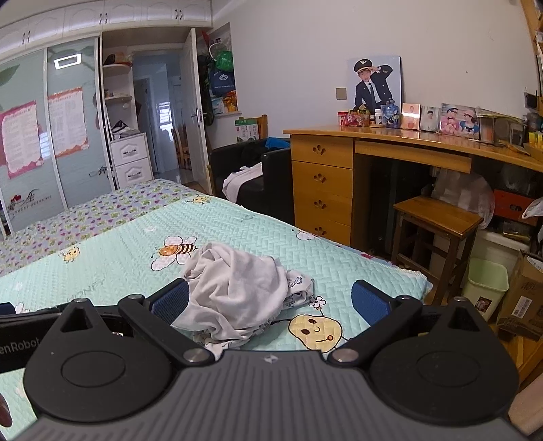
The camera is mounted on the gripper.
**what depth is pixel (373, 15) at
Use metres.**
1.11 metres

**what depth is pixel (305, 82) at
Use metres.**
1.73 metres

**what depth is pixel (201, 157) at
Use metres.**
2.77 metres

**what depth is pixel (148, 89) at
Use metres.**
3.62 metres

